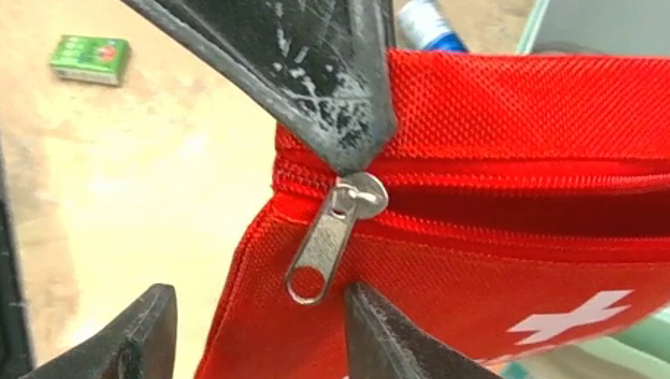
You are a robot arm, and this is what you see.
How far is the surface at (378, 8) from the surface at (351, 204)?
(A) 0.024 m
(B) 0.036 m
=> B
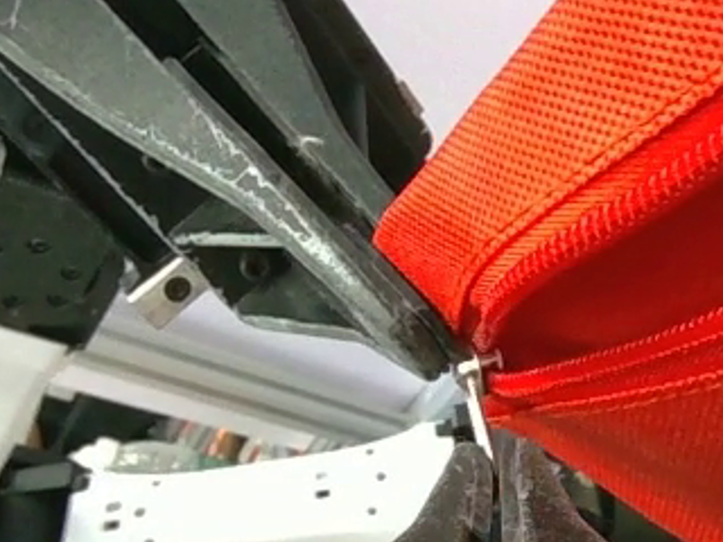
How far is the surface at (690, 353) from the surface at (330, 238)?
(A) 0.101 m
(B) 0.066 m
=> B
